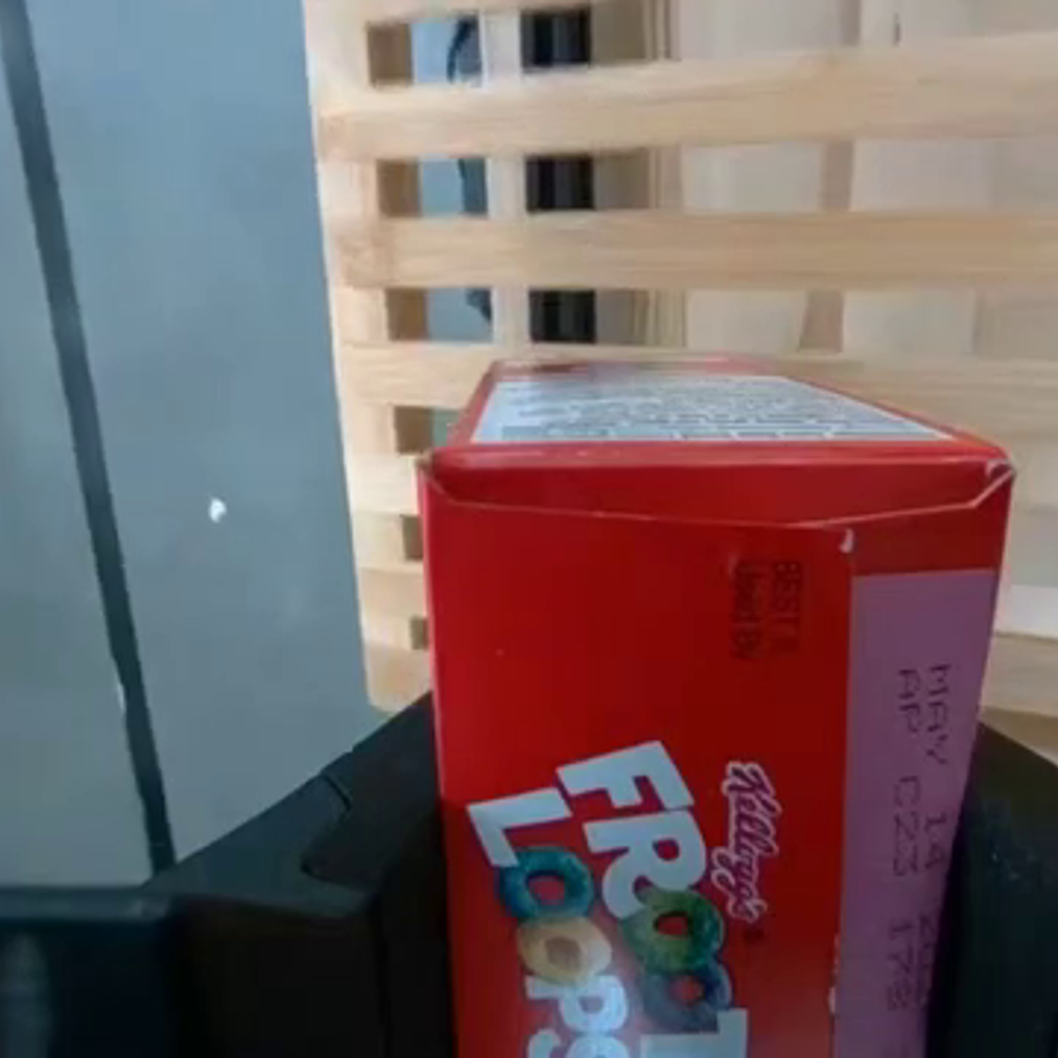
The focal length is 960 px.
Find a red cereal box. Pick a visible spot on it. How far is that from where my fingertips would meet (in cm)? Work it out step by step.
Where the fingertips would meet: pixel (682, 703), depth ≈ 11.0 cm
Red cereal box: pixel (677, 703), depth ≈ 6.7 cm
Forward = object depth - fingertip depth = 6.7 - 11.0 = -4.3 cm
Right of the fingertips ≈ -0.4 cm
Down from the fingertips ≈ -0.7 cm
Total distance = sqrt(forward^2 + right^2 + down^2) = sqrt((-4.3)^2 + (-0.4)^2 + (-0.7)^2) = 4.4 cm
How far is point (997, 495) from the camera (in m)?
0.063
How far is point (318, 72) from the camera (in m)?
0.203
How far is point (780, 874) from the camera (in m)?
0.070
